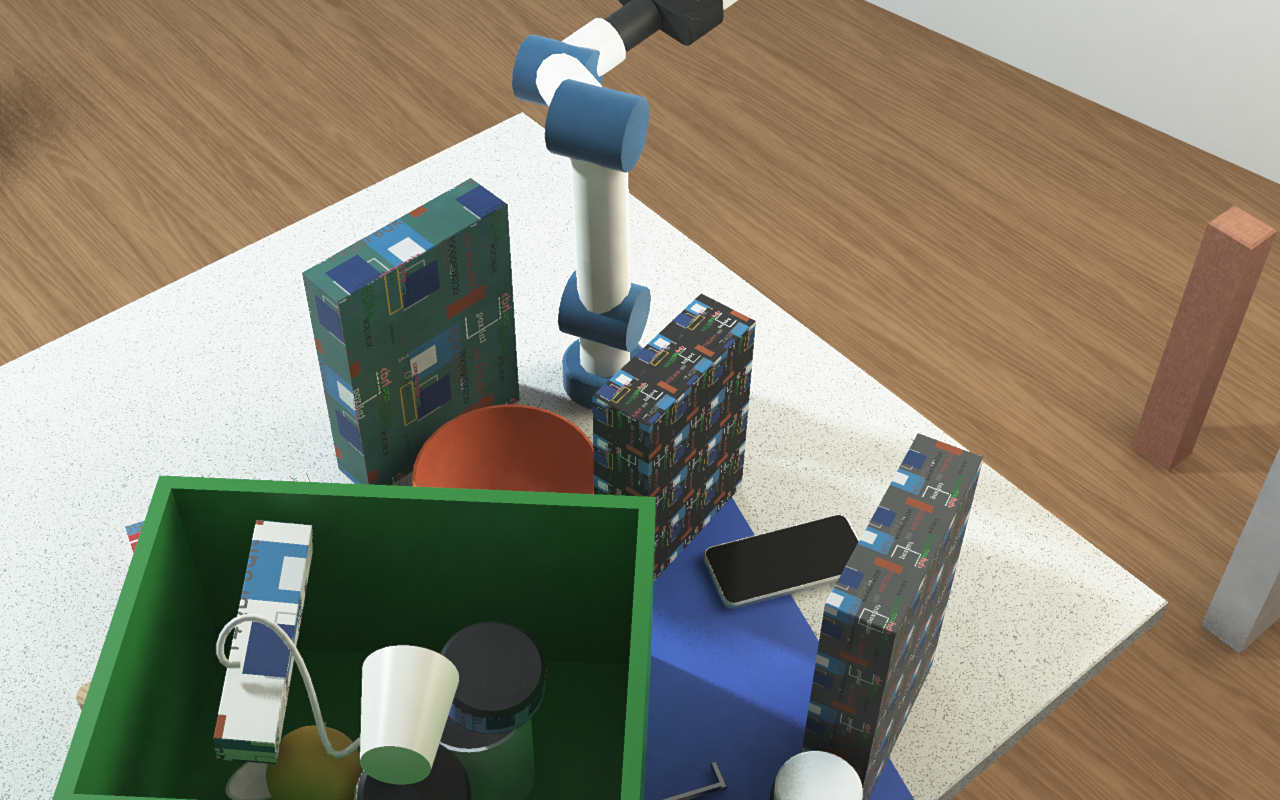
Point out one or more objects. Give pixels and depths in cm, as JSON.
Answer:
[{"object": "phone", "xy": [781, 561], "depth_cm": 152.8}, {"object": "box", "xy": [890, 609], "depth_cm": 115.5}]

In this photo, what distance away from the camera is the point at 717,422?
147.1 centimetres

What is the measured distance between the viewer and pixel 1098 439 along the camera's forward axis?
2816mm

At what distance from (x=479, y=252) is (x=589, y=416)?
245 millimetres

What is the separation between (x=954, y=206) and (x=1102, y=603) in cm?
183.5

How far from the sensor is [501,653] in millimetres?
1281

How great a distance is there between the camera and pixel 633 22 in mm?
1682

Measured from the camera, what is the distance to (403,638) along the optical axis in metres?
1.441

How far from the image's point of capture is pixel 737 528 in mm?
1566

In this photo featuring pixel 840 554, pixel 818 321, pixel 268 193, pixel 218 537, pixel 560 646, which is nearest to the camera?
pixel 218 537

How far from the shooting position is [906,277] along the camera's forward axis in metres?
3.096

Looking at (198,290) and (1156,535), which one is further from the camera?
(1156,535)

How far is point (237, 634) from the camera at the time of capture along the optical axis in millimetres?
1236

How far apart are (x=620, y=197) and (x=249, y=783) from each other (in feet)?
1.971

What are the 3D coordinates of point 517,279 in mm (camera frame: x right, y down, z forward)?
(-135, -133, 1806)

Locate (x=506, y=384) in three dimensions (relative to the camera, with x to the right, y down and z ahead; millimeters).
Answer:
(-135, -16, 1645)

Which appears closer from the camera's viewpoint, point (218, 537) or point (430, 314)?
point (218, 537)

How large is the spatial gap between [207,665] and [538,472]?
36.6 centimetres
